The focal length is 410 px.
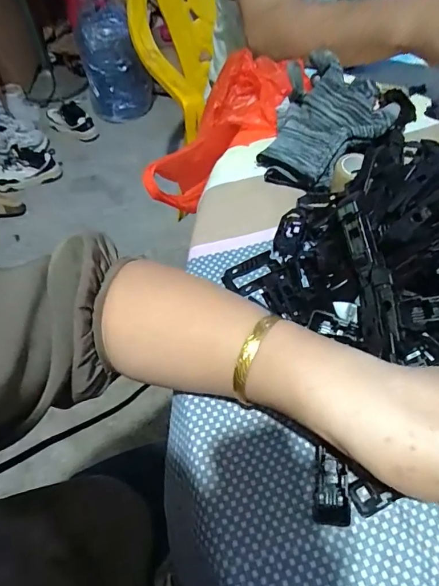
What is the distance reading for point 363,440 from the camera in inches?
7.05

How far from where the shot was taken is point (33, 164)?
6.140 feet

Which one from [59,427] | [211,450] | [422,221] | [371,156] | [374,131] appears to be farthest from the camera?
[59,427]

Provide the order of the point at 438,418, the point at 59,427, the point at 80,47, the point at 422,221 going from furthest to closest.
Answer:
the point at 80,47 > the point at 59,427 > the point at 422,221 > the point at 438,418

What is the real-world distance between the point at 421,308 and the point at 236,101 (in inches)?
14.30

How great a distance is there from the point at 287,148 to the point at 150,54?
892 mm

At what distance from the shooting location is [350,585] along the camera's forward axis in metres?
0.198

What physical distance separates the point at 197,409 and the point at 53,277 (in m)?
0.120

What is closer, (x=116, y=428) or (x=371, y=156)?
(x=371, y=156)

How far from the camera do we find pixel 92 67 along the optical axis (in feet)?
7.066

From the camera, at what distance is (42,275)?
25.3 cm

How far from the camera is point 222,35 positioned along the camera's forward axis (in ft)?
3.062

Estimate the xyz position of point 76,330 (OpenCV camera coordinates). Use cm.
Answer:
(-8.5, 2.3, 25.1)

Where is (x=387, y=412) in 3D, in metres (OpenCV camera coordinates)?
(0.076, 0.054, 0.180)

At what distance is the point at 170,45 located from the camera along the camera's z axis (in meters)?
2.239

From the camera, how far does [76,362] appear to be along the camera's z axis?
25.5 centimetres

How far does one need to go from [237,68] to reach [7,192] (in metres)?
1.651

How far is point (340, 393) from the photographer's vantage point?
0.622 ft

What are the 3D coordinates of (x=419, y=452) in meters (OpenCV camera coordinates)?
(0.085, 0.068, 0.168)

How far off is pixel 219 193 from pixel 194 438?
0.819 ft

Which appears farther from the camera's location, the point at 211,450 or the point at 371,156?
the point at 371,156

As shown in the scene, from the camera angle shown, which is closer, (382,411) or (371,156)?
(382,411)
